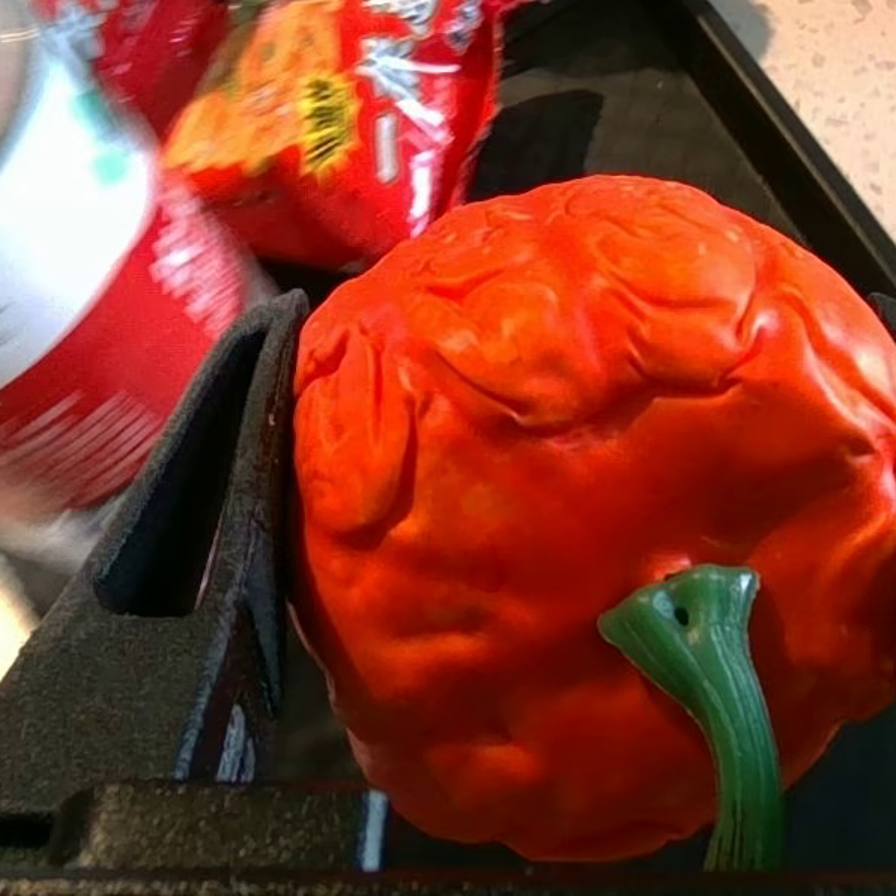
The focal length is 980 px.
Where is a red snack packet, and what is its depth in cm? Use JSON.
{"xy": [322, 139], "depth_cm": 21.4}
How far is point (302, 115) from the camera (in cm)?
21.7
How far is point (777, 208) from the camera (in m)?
0.241
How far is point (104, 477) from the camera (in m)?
0.159
